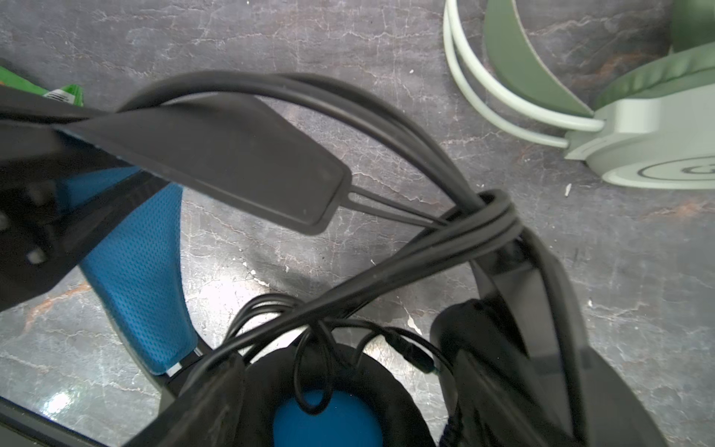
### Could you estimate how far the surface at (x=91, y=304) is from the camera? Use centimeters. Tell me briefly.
From where the picture was taken, the surface at (x=91, y=304) is about 20.9 centimeters away.

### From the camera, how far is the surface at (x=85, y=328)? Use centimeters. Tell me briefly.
In camera coordinates, the surface at (x=85, y=328) has a depth of 21.0 centimeters.

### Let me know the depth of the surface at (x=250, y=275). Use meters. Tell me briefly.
The surface at (x=250, y=275) sits 0.201 meters from the camera.

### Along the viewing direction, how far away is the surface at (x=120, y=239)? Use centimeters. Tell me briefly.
The depth of the surface at (x=120, y=239) is 12.1 centimeters.

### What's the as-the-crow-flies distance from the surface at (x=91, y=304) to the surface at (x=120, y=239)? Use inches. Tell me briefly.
As the crow flies, the surface at (x=91, y=304) to the surface at (x=120, y=239) is 5.9 inches.

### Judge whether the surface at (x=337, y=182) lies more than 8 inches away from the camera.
no

